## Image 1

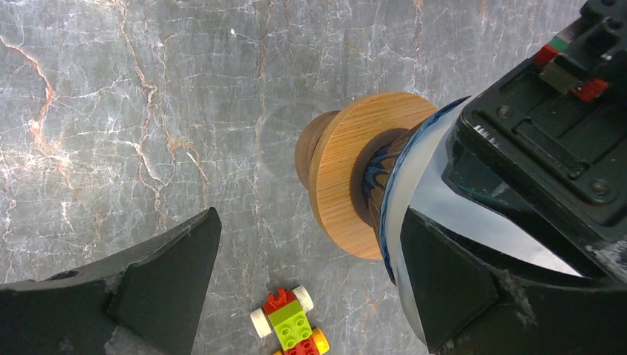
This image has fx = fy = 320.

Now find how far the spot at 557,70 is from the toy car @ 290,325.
0.285m
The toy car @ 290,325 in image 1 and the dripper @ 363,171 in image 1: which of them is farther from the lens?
The toy car
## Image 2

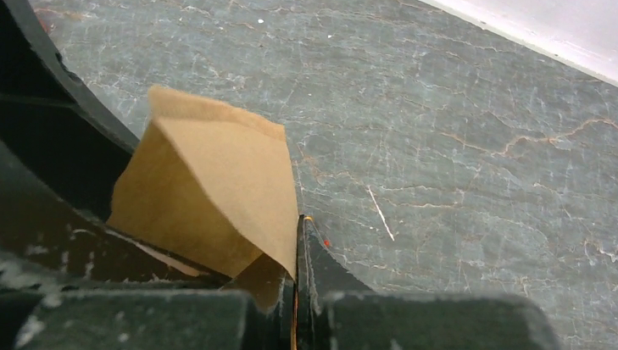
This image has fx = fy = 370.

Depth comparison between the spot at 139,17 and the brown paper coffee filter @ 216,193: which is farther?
The spot at 139,17
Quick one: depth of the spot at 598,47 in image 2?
0.485m
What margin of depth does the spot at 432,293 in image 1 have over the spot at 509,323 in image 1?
0.043m
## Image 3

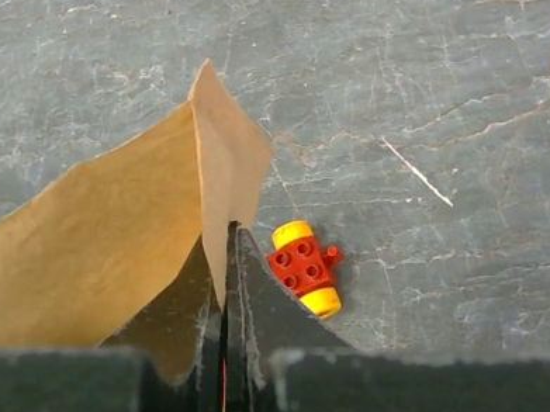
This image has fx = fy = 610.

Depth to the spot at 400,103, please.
0.430m
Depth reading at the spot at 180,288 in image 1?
0.104m
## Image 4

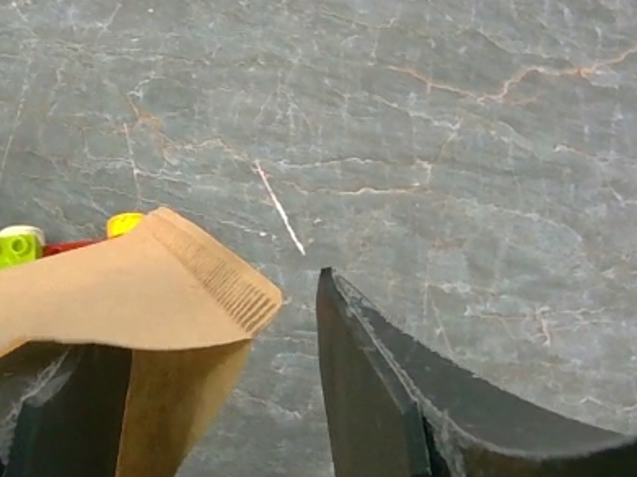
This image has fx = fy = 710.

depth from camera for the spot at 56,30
0.464m
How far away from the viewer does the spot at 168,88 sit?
0.458m
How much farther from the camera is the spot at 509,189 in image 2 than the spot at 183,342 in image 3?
0.351m
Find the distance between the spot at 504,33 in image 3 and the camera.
0.418m
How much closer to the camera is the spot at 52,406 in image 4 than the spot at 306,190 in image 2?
0.344m
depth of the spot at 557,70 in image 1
0.088m
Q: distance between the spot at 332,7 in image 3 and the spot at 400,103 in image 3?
0.103m
